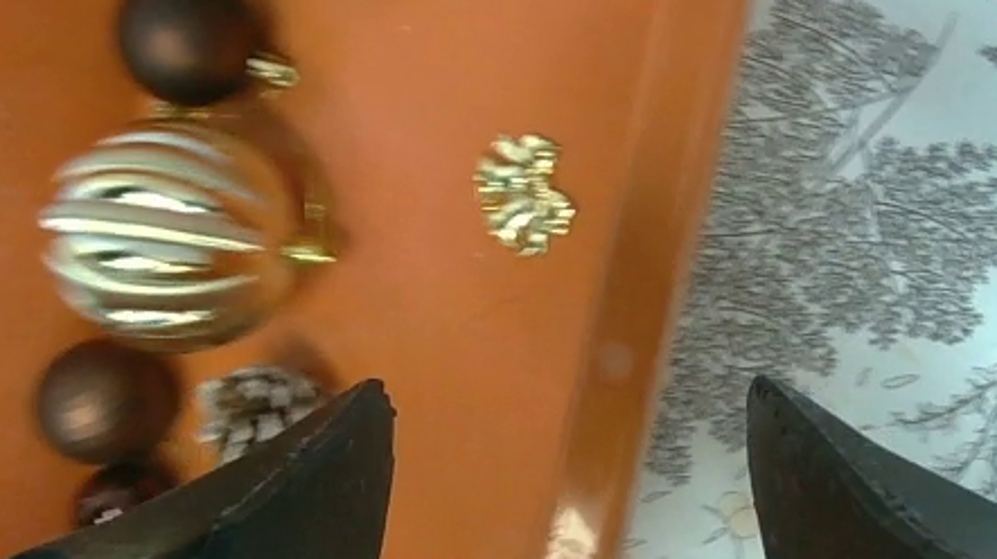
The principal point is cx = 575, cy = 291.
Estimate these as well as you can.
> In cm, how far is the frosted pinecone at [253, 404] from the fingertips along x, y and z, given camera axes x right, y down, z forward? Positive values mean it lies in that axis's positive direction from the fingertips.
(-10.3, 1.8, 13.8)
